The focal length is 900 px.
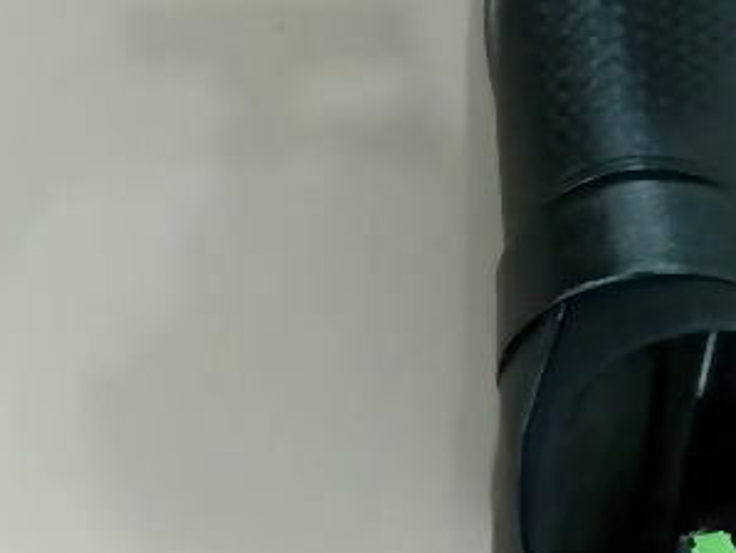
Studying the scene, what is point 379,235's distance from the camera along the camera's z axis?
0.271 m

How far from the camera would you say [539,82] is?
204 millimetres

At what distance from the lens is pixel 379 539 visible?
30.0 centimetres

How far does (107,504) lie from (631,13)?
0.228 metres

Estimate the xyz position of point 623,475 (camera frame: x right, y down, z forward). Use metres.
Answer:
(0.065, 0.050, 0.218)

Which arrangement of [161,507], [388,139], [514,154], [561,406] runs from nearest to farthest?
[561,406], [514,154], [388,139], [161,507]

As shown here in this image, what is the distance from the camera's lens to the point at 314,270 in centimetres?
27.3

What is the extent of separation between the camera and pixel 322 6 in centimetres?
25.2

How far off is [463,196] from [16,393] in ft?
0.526

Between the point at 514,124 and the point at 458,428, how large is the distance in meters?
0.114

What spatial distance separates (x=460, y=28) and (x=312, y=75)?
0.045 meters

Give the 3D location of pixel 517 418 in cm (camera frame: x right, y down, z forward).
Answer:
(3.4, 3.2, 20.2)

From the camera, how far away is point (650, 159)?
0.616 feet

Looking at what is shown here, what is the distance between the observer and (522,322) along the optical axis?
0.656 feet

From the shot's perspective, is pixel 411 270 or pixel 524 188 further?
pixel 411 270

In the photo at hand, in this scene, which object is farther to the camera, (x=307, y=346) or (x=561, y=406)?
(x=307, y=346)

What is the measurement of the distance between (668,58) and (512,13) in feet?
0.132

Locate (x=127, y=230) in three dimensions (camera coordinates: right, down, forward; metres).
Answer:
(-0.074, -0.014, 0.269)

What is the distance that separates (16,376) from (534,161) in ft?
0.604

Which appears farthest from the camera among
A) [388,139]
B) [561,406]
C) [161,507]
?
[161,507]

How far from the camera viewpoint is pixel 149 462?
0.955 ft

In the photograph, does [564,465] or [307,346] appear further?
[307,346]

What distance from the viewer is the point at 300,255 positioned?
272 mm
